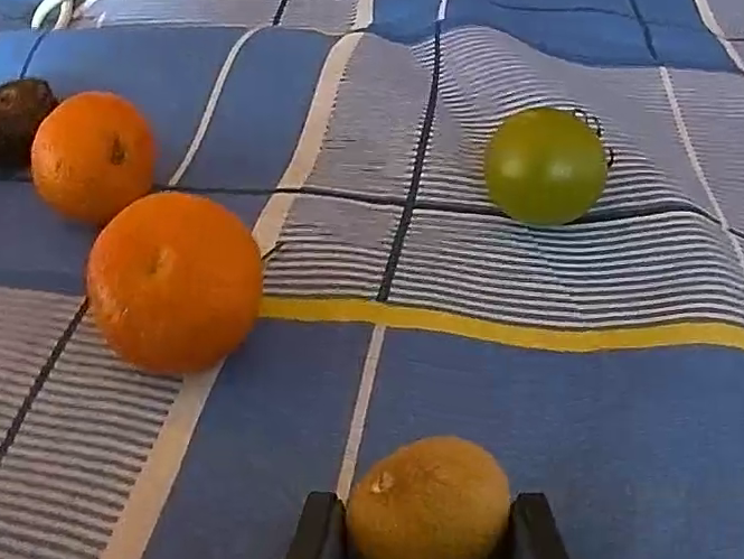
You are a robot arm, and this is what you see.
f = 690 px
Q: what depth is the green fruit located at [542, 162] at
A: 7 in
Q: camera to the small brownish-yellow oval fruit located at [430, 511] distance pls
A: 4 in
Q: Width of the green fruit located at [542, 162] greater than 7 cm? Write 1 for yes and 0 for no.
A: 0
